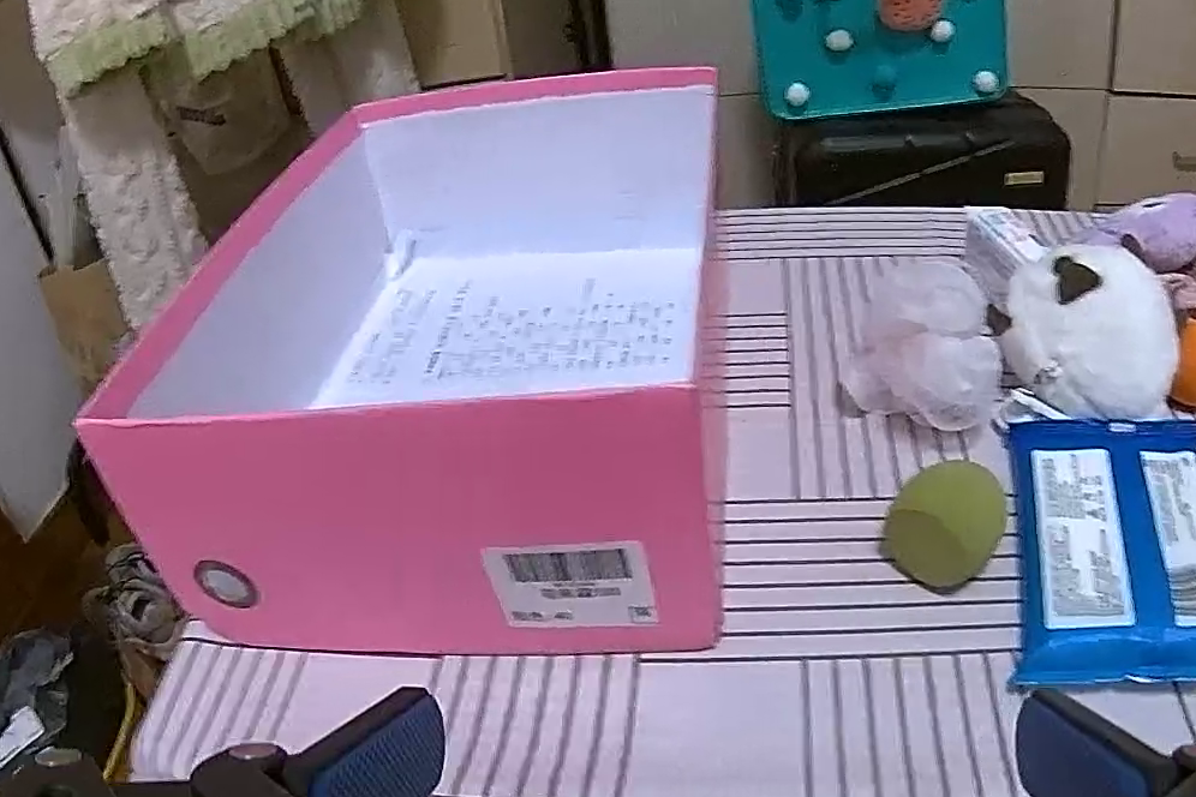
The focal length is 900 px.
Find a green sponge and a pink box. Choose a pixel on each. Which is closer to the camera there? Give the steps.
Green sponge: at (944, 528), depth ≈ 29.5 cm
Pink box: at (424, 479), depth ≈ 24.5 cm
Depths: 24.5 < 29.5
Closer to the camera: pink box
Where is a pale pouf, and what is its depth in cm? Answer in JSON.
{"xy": [921, 346], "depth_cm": 34.6}
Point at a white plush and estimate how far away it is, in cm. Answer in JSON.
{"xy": [1090, 336], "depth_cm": 33.7}
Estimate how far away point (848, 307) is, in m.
0.454
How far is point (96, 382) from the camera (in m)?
1.183
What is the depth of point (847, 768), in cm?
26.3
